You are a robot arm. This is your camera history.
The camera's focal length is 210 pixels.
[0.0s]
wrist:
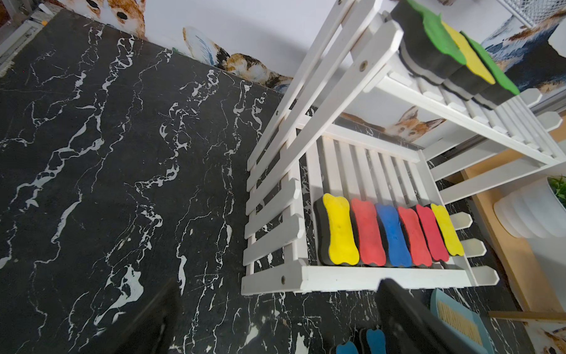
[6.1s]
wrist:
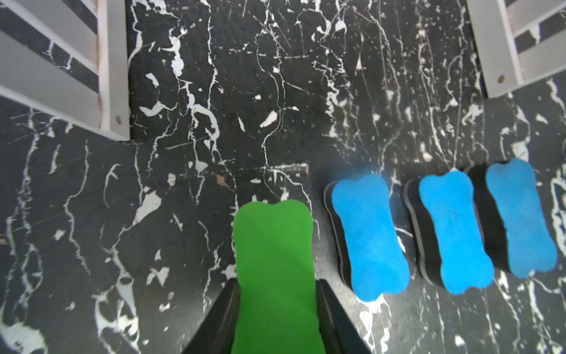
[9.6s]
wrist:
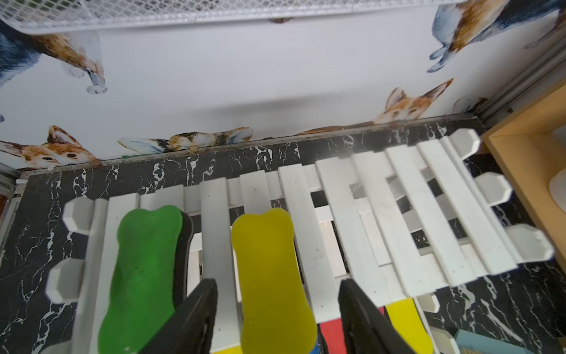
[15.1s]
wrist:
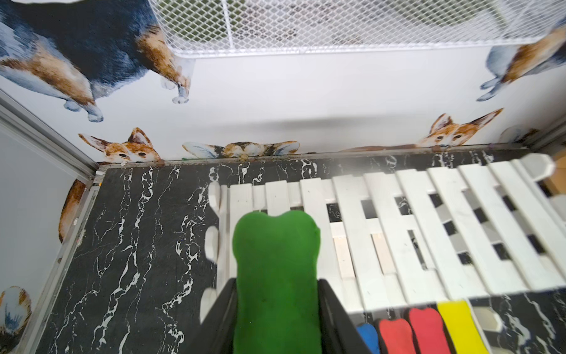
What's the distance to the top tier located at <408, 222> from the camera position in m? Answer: 0.175
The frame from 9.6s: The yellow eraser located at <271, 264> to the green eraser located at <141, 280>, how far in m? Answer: 0.069
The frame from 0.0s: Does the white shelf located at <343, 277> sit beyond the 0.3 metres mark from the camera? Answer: no
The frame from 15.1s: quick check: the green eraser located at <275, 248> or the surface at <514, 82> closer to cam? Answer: green eraser located at <275, 248>
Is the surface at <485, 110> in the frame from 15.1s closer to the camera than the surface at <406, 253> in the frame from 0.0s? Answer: no
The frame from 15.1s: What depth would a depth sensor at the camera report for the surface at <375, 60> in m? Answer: 0.360
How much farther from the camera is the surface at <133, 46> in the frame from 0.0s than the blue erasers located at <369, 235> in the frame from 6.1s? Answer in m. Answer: 0.259
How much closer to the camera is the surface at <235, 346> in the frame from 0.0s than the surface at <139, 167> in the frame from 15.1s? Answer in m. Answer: 0.255
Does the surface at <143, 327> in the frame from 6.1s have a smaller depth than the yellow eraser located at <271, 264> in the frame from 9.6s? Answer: no
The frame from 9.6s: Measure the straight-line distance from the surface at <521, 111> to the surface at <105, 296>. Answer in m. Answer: 0.628
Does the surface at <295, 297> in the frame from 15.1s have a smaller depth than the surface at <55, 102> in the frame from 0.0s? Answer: yes
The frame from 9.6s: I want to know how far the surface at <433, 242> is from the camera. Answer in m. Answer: 0.146
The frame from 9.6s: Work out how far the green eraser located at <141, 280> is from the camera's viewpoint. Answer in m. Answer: 0.111
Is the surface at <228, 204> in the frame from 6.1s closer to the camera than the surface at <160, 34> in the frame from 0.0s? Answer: yes
